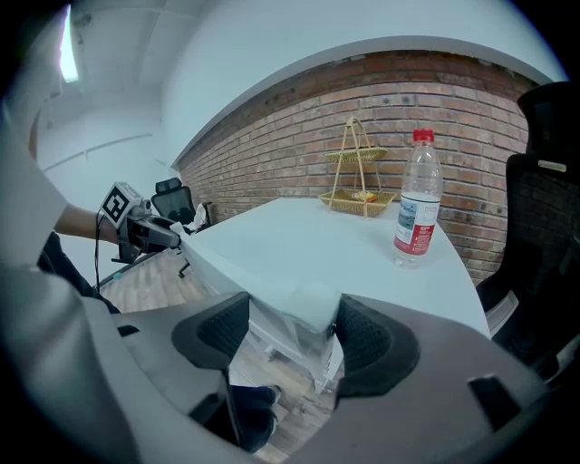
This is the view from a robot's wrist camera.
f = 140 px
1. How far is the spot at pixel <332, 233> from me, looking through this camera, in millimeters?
362 millimeters, roughly.
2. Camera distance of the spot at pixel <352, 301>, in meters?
The spot at pixel <352, 301> sits about 0.075 meters away.
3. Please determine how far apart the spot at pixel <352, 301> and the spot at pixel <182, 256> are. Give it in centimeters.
Around 242.8 centimeters.
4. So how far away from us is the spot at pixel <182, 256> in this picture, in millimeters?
The depth is 1768 millimeters.
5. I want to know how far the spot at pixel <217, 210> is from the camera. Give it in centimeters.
Looks like 152.3 centimeters.
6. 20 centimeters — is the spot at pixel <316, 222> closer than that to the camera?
Nope.
